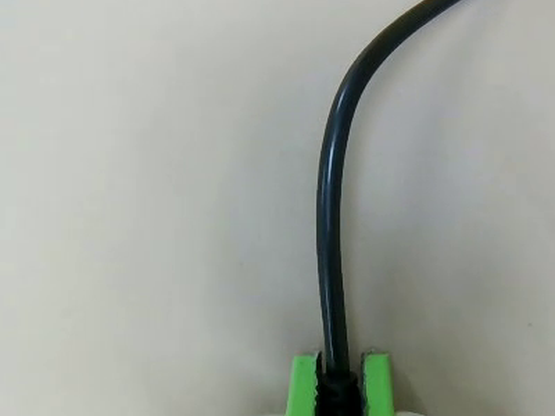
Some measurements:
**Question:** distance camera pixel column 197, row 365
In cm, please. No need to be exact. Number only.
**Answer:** 17

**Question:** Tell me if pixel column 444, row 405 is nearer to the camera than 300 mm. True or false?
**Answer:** true

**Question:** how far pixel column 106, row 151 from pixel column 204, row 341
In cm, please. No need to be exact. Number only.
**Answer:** 8

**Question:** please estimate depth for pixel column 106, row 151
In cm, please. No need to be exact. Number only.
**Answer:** 18

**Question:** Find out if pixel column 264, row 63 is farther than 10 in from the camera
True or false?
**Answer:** false

